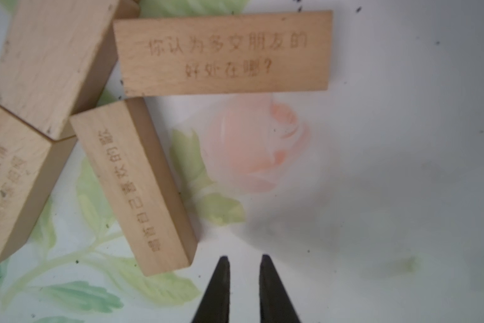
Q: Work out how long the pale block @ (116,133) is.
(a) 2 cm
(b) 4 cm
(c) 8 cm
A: (c) 8 cm
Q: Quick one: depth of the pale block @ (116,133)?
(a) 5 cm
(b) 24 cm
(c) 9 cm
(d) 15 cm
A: (c) 9 cm
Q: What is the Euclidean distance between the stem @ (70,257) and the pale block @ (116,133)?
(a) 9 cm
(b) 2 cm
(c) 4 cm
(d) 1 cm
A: (a) 9 cm
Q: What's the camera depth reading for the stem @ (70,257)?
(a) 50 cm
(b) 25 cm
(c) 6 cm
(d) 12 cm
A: (d) 12 cm
